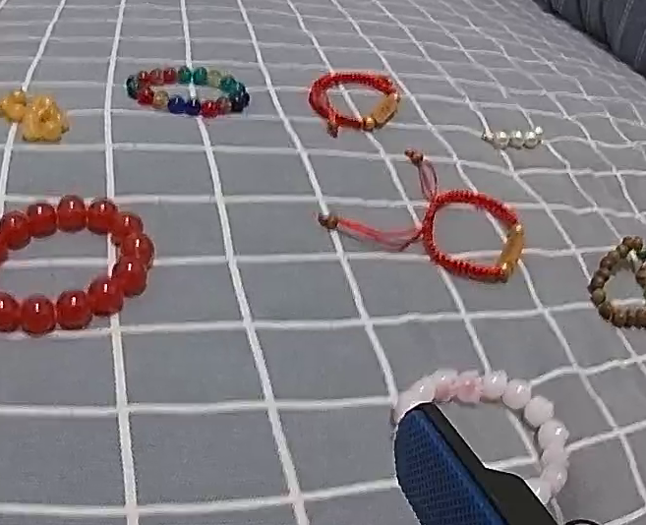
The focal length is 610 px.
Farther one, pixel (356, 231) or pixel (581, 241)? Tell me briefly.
Probably pixel (581, 241).
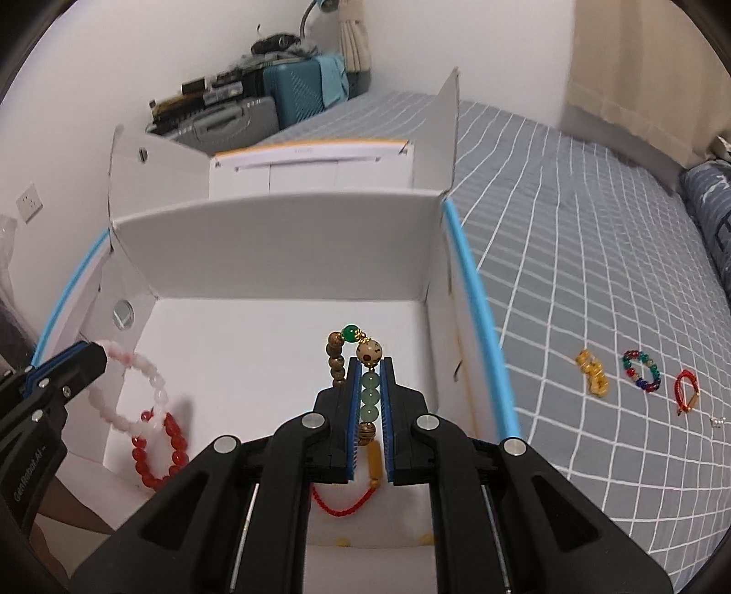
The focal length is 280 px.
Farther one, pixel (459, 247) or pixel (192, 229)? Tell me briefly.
Probably pixel (192, 229).
